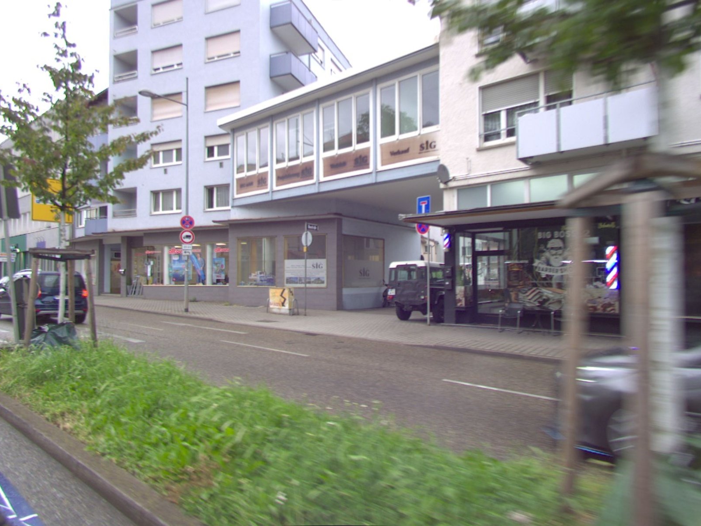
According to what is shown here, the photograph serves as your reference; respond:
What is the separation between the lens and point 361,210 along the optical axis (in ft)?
69.7

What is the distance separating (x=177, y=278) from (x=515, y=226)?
765 inches

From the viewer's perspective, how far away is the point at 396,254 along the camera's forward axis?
23.6m

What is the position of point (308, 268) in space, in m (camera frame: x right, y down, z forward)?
(-1.95, 0.26, 20.11)

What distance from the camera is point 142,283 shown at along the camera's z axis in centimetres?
2753

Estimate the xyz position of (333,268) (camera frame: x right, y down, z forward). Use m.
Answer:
(-0.76, 0.25, 19.58)

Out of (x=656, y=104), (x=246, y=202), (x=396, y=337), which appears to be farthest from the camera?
(x=246, y=202)

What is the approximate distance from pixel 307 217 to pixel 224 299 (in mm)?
7596

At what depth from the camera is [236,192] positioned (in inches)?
850

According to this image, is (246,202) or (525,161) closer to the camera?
(525,161)

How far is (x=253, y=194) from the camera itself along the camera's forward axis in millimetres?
20694

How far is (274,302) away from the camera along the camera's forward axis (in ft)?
58.6

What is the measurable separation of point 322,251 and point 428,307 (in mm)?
9428

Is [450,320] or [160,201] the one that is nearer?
[450,320]

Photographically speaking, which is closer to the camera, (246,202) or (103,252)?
(246,202)

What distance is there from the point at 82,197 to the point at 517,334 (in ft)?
34.8

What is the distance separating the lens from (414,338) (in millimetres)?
11617

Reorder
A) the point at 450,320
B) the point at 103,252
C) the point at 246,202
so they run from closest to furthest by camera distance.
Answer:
the point at 450,320
the point at 246,202
the point at 103,252

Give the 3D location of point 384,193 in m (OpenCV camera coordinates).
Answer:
(1.41, -2.83, 18.32)

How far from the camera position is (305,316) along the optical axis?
17.4 meters

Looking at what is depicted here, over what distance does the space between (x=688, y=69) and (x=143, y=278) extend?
31310 mm

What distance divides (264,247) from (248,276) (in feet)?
8.67

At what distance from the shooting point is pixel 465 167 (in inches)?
530
